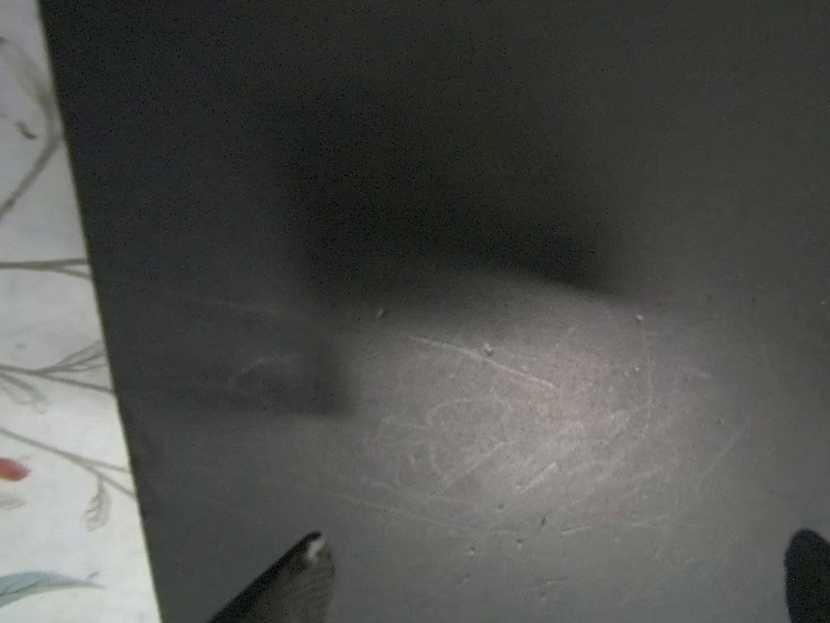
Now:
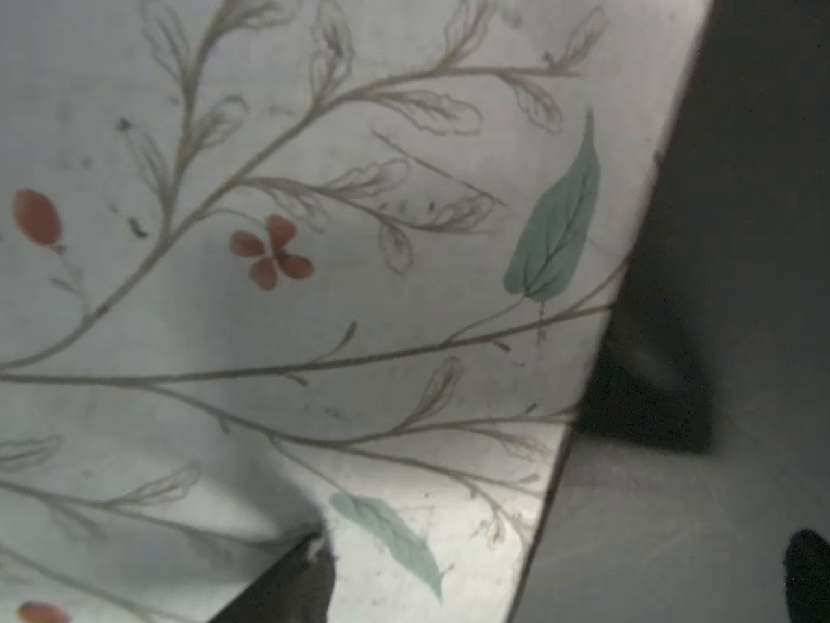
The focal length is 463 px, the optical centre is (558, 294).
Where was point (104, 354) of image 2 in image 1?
[16, 242]
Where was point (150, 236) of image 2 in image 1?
[37, 138]
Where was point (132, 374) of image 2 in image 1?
[43, 258]
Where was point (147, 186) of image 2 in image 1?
[28, 94]
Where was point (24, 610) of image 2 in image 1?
out of view
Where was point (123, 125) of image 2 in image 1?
out of view
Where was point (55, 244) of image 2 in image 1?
out of view
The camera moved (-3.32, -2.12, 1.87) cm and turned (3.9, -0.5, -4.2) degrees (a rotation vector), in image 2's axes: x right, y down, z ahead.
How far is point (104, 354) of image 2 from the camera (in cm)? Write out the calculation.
Match in image 1: (16, 242)
Lens distortion: small
Without the rotation = (16, 242) rotated by (-3.9, 0.5, 4.2) degrees = (34, 235)
Shift in y = 235 - 354 = -119 px
Pixels from centre = 235 - 294 = -59 px
Depth = (focal length · move down - pixels from centre · move ahead) / shift = (463 · (-2.12) - (-59) · 1.87) / (-119) = (-981.56 - (-110.33)) / (-119) = -871.23 / (-119) = 7.3 cm
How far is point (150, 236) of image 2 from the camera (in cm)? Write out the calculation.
Match in image 1: (37, 138)
Lens distortion: small, but non-square pixels can throw off triangulation
Depth ≈ 7.5 cm
